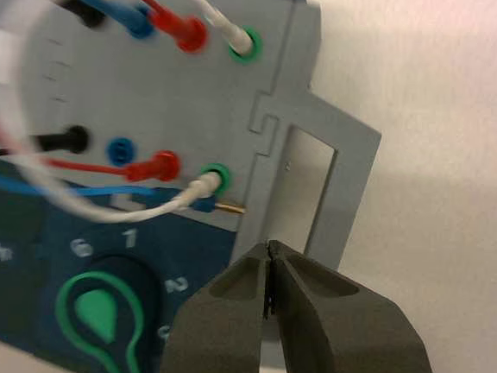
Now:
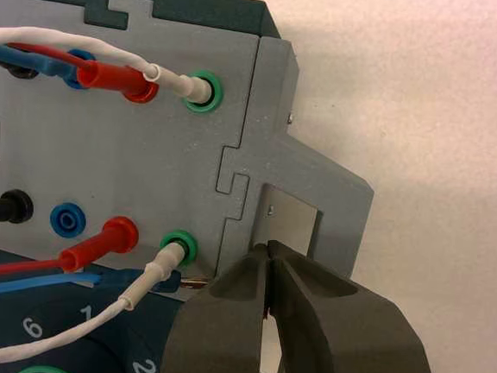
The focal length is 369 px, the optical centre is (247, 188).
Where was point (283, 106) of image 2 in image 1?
[310, 61]
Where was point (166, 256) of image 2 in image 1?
[207, 179]
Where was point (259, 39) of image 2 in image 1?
[293, 1]
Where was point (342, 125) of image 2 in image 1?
[355, 94]
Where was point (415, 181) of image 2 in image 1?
[418, 147]
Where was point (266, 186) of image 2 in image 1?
[291, 128]
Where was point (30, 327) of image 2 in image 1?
[81, 248]
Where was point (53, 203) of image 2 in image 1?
[109, 137]
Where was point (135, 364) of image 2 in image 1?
[168, 282]
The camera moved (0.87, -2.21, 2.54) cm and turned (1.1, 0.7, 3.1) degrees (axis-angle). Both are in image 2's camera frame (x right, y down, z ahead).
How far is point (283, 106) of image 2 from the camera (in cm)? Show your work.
In image 1: (310, 61)
Lens distortion: small
With the camera's turn undone = (310, 61) rotated by (-1.1, -0.7, -3.1) degrees = (298, 66)
Shift in y = 66 - 106 = -40 px
Pixels from centre = 66 - 188 = -122 px
Depth = (focal length * move down - pixels from centre * move ahead) / shift = (369 * (-2.21) - (-122) * 2.54) / (-40) = (-815.49 - (-309.88)) / (-40) = -505.61 / (-40) = 12.6 cm
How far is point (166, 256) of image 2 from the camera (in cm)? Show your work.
In image 1: (207, 179)
Lens distortion: small
With the camera's turn undone = (207, 179) rotated by (-1.1, -0.7, -3.1) degrees = (202, 188)
Shift in y = 188 - 256 = -68 px
Pixels from centre = 188 - 188 = 0 px
Depth = (focal length * move down - pixels from centre * move ahead) / shift = (369 * (-2.21) - 0 * 2.54) / (-68) = (-815.49 - 0) / (-68) = -815.49 / (-68) = 12.0 cm
